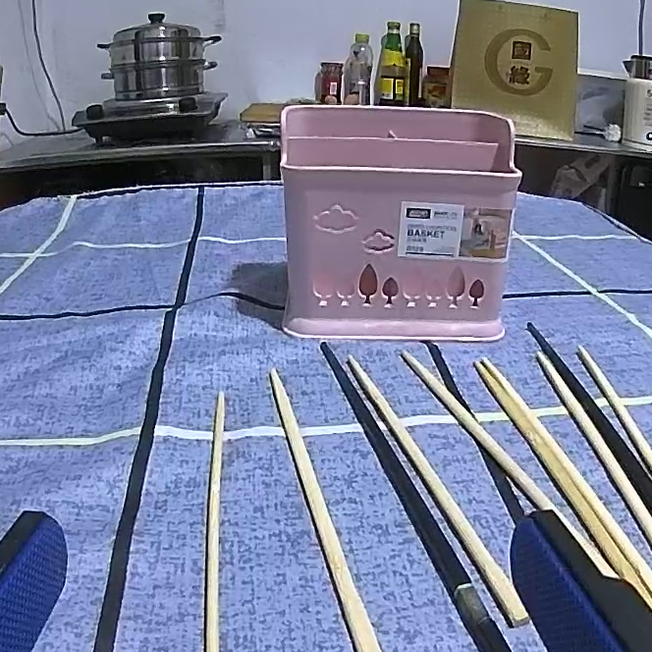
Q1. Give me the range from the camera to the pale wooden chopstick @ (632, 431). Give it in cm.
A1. 27.7 cm.

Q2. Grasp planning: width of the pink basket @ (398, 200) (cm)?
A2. 13.8 cm.

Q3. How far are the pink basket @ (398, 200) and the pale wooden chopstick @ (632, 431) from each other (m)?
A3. 0.186 m.

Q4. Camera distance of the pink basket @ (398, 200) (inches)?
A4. 13.6 in.

